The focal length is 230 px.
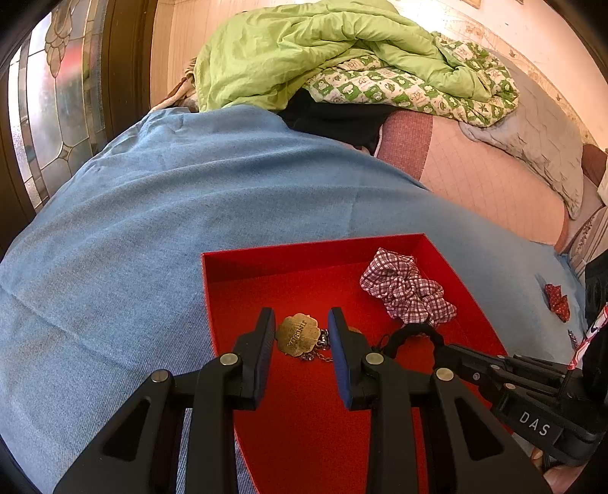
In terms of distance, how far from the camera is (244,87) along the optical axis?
1.245 ft

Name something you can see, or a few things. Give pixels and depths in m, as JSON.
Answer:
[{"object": "brass pendant", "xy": [297, 334], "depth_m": 0.116}]

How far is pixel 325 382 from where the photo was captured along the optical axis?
0.145 metres

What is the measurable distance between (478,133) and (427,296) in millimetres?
507

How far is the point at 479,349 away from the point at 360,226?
0.684 ft

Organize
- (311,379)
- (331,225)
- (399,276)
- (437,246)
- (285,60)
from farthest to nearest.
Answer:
(285,60)
(437,246)
(331,225)
(399,276)
(311,379)

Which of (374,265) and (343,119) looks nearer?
(374,265)

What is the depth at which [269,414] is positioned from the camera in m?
0.122

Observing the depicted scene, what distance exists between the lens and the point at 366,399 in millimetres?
65

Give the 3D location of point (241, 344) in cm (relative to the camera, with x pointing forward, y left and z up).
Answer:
(9.2, 2.6, -3.9)

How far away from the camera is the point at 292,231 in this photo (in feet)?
0.835

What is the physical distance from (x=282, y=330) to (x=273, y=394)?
0.179ft

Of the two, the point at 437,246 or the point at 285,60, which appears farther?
the point at 285,60

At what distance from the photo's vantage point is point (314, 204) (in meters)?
0.294

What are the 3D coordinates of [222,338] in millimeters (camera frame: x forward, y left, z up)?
(150, 56, -59)

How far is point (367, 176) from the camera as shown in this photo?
0.394m

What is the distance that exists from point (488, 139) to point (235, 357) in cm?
66.0

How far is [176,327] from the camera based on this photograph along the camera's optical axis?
0.487ft
